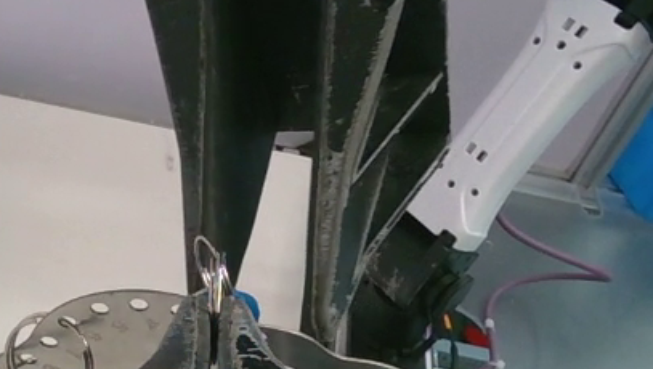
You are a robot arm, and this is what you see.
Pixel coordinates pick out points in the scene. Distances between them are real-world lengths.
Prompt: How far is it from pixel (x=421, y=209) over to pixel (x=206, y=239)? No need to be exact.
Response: about 399 millimeters

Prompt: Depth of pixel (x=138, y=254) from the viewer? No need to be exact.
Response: about 660 millimeters

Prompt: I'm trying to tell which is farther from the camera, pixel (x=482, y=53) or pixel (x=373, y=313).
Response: pixel (x=482, y=53)

